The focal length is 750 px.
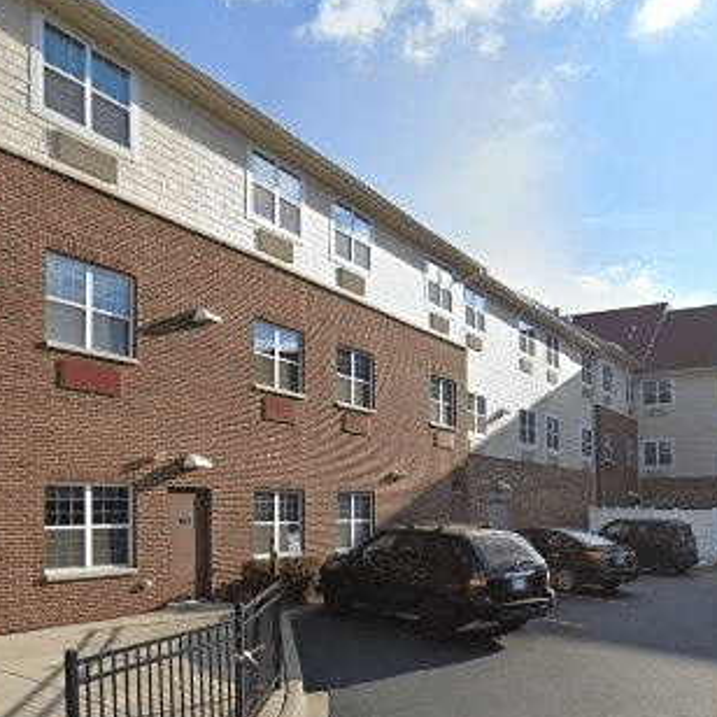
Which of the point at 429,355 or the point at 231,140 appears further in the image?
the point at 429,355

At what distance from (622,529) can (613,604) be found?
29.2 feet

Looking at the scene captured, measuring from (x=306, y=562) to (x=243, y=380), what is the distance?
3900 millimetres

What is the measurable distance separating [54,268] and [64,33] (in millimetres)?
3717

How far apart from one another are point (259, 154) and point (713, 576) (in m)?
17.3

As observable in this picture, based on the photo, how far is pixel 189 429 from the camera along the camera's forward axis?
14.1 metres

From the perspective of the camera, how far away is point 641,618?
13.2 metres

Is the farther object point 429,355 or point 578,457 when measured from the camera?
point 578,457

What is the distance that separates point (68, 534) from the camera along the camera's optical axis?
38.8 ft

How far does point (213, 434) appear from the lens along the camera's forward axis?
14.6 meters

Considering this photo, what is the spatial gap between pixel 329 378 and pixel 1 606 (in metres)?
9.24

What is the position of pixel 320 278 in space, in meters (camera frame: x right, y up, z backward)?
(-0.82, 1.70, -18.33)

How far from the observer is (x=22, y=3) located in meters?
12.8

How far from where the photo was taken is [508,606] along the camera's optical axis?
10244mm

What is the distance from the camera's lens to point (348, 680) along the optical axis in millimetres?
8576

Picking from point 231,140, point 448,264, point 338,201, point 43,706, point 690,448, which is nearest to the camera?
point 43,706

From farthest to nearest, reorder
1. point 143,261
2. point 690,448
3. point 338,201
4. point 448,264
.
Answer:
point 690,448, point 448,264, point 338,201, point 143,261

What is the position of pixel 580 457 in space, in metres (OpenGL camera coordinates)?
(10.13, -4.55, -33.22)

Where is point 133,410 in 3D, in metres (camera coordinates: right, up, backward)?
(-3.75, -0.98, -13.10)

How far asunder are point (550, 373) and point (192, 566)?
2099 centimetres

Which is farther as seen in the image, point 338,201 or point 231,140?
point 338,201

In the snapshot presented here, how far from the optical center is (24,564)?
10959 mm

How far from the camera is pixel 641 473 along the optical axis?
4021 centimetres
